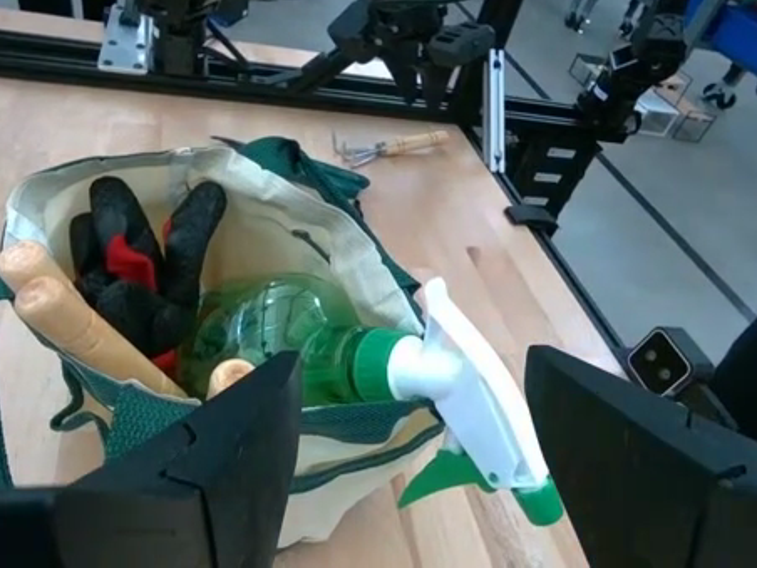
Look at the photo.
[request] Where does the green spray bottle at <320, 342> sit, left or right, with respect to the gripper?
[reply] left
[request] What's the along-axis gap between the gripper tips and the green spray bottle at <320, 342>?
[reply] 0.114 m
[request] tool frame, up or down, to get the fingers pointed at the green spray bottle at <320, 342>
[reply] down
